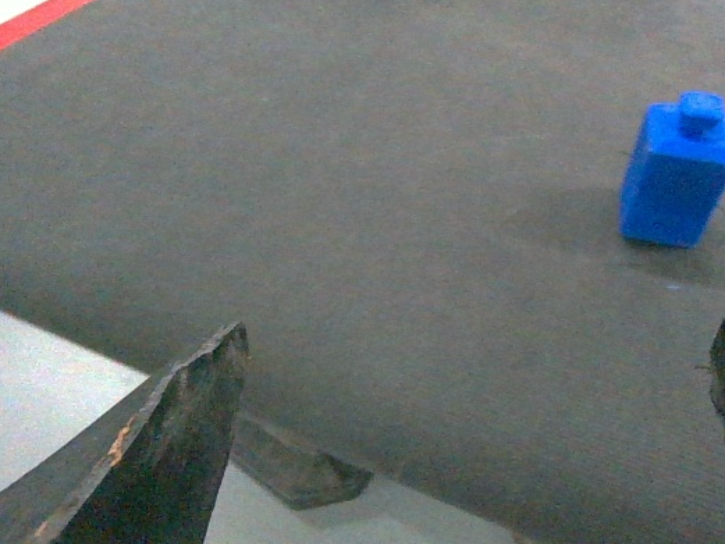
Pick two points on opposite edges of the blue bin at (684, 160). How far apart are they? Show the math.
Real size ~ 9.1 cm
Opposite edges: (657, 242), (707, 94)
Apparent size = sqrt((707 - 657)**2 + (242 - 94)**2) = 156 px
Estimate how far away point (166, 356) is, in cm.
30.6
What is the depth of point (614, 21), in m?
0.553
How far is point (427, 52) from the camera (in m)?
0.512
